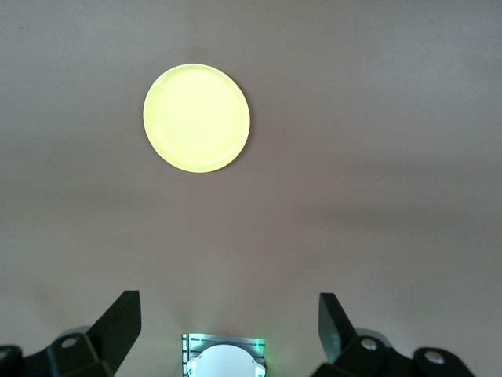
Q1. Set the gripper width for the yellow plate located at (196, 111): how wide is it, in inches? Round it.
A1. Probably around 7 in.

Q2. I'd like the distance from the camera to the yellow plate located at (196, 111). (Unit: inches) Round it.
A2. It's 21 in away.

